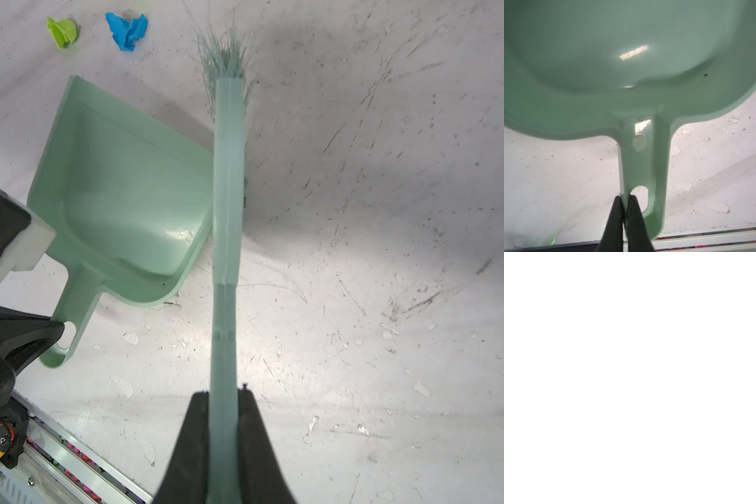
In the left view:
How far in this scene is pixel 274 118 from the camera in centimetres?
21.8

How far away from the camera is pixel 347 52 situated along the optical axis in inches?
7.96

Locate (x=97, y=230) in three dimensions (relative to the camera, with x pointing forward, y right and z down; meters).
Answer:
(0.239, -0.139, -0.018)

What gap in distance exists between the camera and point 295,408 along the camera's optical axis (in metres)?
0.22

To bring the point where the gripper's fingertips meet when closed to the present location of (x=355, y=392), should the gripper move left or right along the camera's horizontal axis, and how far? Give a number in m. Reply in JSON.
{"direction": "right", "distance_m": 0.083}

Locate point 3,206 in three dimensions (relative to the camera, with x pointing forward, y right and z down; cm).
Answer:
(12.0, -11.8, -2.0)

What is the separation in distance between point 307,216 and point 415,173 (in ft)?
0.23

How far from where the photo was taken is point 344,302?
0.21 meters

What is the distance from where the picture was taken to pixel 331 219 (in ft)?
0.69

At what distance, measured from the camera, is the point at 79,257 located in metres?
0.22

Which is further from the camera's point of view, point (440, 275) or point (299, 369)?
point (299, 369)

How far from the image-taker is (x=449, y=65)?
18.7 centimetres

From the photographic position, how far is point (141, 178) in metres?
0.23

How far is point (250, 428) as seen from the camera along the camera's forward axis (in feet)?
0.25

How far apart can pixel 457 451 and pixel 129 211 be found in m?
0.28

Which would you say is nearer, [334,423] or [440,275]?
[440,275]

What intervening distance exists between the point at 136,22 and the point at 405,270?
0.964ft

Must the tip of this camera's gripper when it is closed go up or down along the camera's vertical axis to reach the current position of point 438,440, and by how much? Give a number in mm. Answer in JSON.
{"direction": "down", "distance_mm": 63}

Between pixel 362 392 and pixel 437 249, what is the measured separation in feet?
0.33

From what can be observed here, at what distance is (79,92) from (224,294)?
20.2 centimetres

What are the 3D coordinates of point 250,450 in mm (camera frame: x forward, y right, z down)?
(69, -1, 44)

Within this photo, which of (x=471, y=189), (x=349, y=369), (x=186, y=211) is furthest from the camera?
(x=186, y=211)

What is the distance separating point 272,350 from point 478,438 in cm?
12.9

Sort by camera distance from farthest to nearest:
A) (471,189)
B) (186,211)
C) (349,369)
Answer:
(186,211) → (349,369) → (471,189)

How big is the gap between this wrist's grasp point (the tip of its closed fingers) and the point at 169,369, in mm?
177

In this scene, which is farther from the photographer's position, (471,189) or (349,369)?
(349,369)

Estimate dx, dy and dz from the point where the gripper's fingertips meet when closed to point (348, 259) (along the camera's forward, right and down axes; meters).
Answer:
(0.112, 0.078, -0.043)
